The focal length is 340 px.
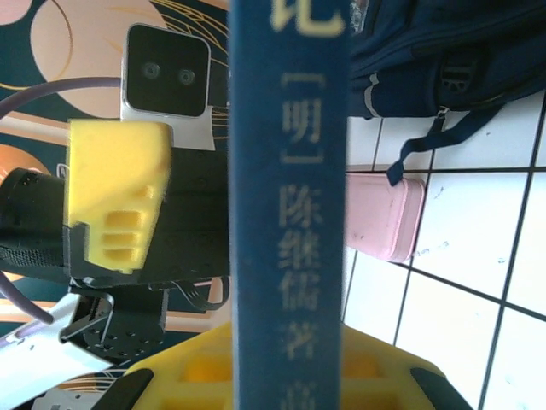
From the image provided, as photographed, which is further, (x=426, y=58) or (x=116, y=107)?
(x=116, y=107)

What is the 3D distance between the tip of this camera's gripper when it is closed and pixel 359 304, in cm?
34.5

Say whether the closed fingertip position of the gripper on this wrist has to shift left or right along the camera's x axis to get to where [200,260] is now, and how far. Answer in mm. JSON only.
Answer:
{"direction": "left", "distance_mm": 37}

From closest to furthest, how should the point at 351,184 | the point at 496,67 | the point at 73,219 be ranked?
1. the point at 73,219
2. the point at 496,67
3. the point at 351,184

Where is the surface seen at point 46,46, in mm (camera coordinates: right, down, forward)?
(-420, -300, 619)

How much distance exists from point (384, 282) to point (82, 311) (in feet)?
0.975

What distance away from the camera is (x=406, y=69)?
313 mm

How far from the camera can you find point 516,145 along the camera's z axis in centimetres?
25.6

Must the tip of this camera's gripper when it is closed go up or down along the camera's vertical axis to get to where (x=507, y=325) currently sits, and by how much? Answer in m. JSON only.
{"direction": "down", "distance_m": 0.051}

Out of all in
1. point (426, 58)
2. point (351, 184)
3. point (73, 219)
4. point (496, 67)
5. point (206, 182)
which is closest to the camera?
point (73, 219)

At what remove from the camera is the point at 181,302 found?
72.0 centimetres

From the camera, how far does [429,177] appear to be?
33.6 cm

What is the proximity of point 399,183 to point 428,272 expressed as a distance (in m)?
0.091

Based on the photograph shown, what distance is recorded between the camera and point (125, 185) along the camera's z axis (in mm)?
97

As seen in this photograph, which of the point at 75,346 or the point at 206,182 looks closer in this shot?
the point at 206,182

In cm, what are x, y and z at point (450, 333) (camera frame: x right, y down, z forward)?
(15.2, 10.6, 28.4)

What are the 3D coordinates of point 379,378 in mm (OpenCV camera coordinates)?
(19, 30, 59)

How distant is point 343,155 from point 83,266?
0.364ft

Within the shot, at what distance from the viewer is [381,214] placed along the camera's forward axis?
13.97 inches

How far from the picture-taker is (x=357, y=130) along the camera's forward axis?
0.486 meters

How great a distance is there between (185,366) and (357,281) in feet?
1.269

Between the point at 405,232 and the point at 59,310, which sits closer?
the point at 59,310

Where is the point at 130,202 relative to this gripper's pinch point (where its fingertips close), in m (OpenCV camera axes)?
(-0.045, -0.036, 0.009)

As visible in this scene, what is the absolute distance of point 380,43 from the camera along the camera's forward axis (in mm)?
326

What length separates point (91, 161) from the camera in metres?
0.096

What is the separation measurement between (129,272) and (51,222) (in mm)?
108

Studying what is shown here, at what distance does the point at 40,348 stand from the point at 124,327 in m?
0.082
